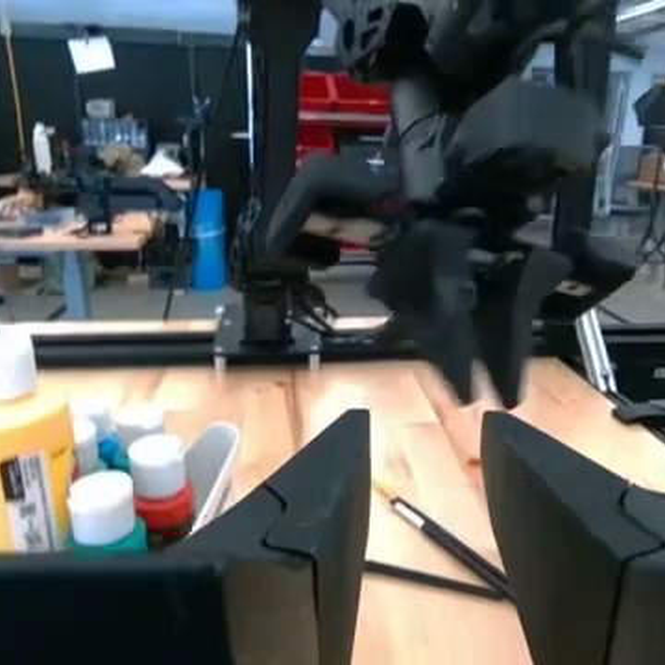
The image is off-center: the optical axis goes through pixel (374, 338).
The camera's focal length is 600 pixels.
Express the yellow bottle's location in a fingertip-centered frame whose axes match the camera (x right, y down, z forward). Units: m. (-0.162, 0.016, 0.135)
